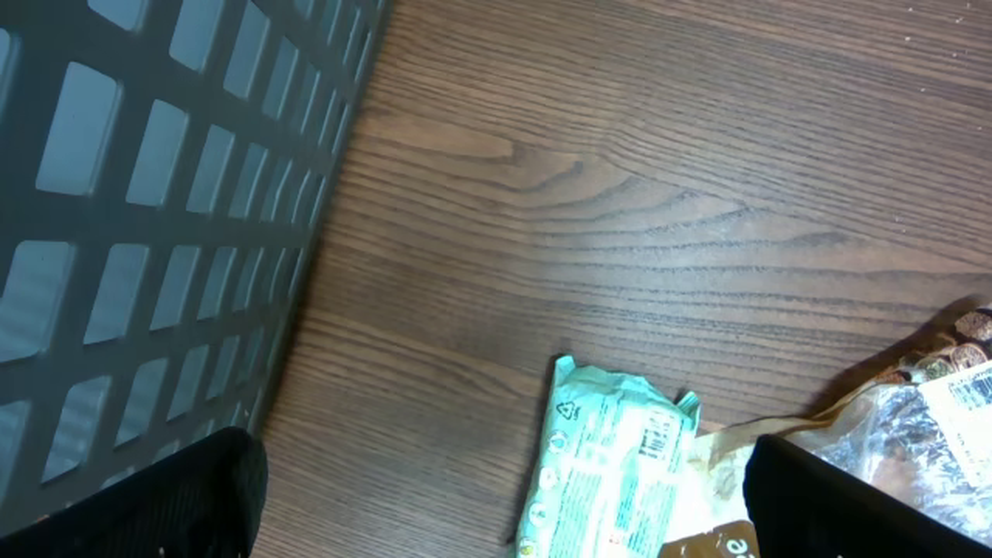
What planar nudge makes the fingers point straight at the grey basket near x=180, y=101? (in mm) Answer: left 82 mm / up 57 mm
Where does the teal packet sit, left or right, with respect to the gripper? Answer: right
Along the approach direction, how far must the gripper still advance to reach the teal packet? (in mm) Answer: around 126 mm
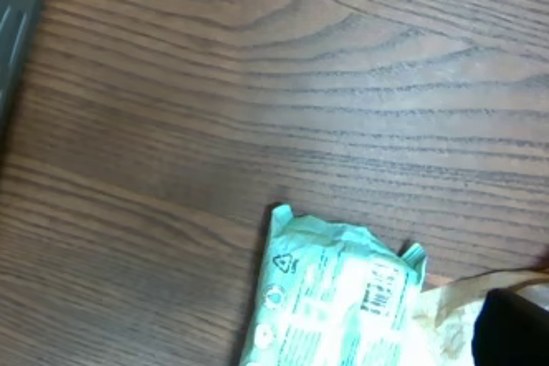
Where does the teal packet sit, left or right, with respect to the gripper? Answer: right
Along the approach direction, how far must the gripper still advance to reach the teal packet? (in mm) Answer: around 126 mm
